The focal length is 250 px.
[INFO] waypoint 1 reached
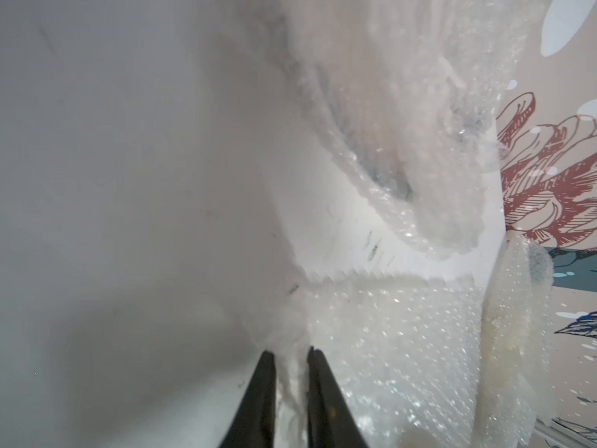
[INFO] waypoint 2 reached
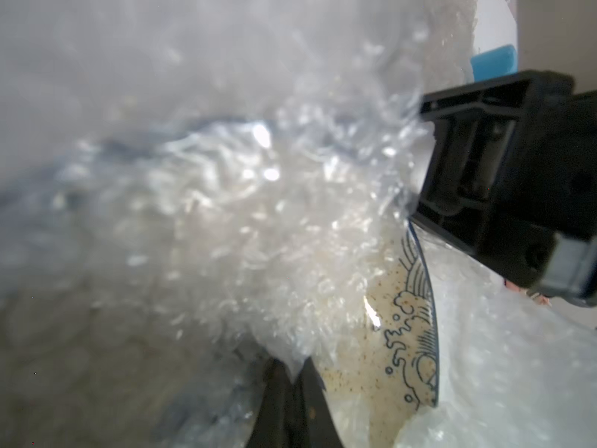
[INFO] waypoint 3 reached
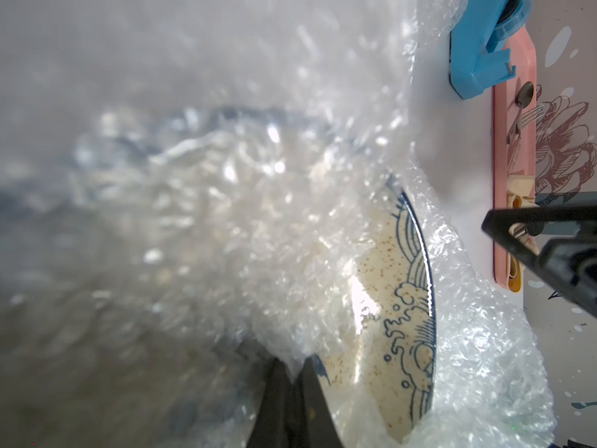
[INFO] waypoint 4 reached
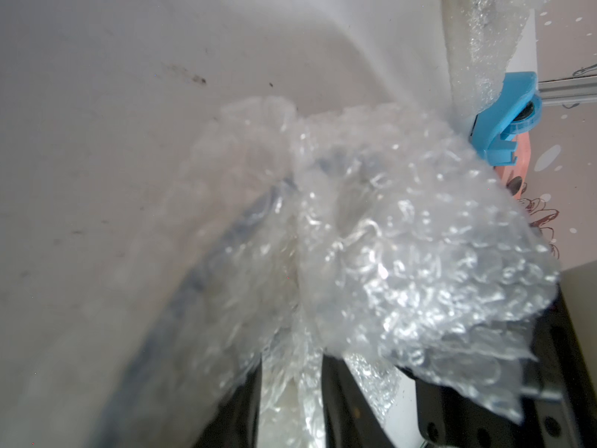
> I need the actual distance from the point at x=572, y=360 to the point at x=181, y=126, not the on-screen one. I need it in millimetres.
180mm.
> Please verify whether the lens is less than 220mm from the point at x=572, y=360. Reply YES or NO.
YES.
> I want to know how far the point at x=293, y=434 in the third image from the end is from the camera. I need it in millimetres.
69mm.
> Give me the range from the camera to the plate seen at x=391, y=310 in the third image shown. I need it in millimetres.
135mm.
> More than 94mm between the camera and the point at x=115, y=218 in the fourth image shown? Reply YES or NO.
NO.
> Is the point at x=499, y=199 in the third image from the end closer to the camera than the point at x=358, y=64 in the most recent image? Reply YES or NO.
YES.
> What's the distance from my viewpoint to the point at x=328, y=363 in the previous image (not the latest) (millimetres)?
118mm.
